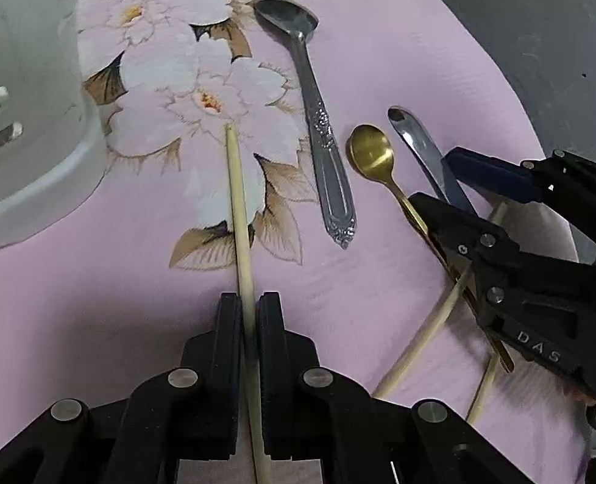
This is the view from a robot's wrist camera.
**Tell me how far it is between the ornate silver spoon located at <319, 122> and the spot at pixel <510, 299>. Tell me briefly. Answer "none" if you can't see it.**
Estimated: 117 millimetres.

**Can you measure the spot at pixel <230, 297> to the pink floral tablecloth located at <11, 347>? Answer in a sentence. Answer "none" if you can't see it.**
It comes to 78 millimetres.

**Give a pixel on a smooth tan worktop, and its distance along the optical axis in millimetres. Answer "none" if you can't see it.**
none

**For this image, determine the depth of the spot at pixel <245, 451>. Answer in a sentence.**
It's about 111 millimetres away.

